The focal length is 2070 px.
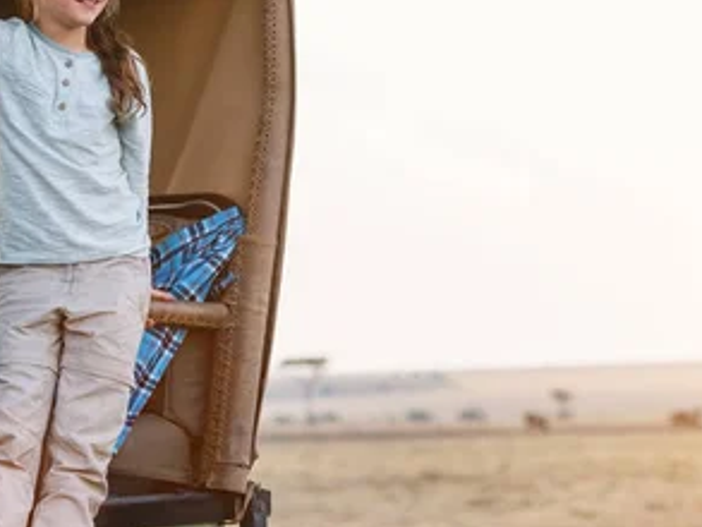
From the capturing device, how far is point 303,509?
26277 millimetres

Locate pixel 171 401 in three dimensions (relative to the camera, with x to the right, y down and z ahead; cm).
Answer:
(-42, 33, 488)

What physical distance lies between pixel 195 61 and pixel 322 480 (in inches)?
1170

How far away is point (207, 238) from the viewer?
16.1ft

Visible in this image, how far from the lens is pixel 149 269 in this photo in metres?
4.61

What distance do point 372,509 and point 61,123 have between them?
22063 millimetres

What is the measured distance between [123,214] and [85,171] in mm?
129

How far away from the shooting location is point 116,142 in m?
4.58

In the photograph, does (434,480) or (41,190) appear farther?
(434,480)

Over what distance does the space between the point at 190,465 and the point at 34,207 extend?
0.78 metres

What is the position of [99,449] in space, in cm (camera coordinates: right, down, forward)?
(-54, 40, 443)

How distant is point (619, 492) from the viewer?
27.7 m

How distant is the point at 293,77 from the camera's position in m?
5.01

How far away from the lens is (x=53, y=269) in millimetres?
4457

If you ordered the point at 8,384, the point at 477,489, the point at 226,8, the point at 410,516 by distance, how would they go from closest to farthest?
1. the point at 8,384
2. the point at 226,8
3. the point at 410,516
4. the point at 477,489

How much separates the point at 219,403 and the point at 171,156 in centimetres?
78

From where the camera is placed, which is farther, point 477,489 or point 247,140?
point 477,489

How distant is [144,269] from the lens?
4576 millimetres

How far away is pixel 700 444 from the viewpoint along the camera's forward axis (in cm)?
4615

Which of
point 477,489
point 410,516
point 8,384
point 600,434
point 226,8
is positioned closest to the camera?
point 8,384

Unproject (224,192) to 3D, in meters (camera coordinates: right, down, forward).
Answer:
(-0.31, -0.17, 5.08)

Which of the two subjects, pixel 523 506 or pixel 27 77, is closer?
pixel 27 77

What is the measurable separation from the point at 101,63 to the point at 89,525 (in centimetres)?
102
